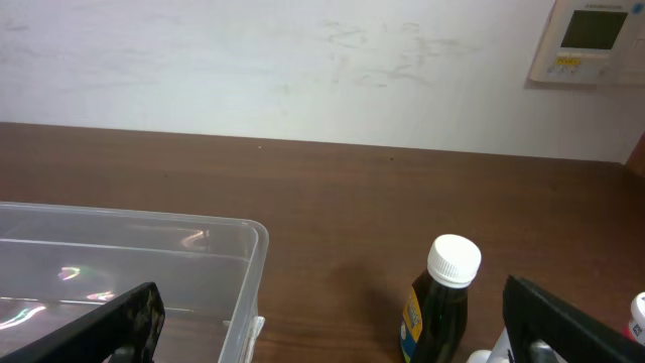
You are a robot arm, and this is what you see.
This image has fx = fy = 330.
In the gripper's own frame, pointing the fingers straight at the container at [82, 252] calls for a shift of 0.188 metres to the left and 0.087 metres down.
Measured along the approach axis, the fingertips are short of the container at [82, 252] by 0.135 metres.
